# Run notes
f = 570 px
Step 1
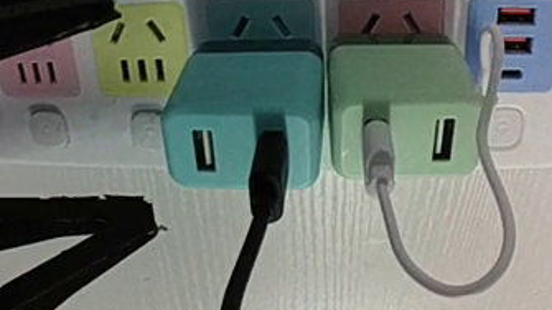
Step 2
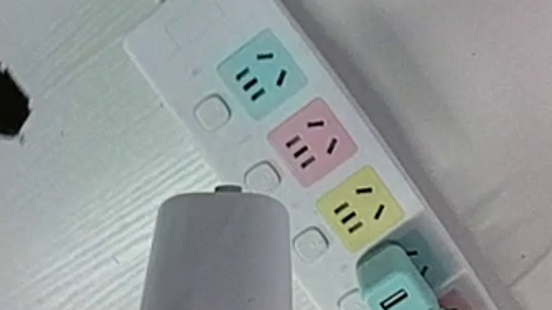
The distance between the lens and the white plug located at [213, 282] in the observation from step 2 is 0.090m.
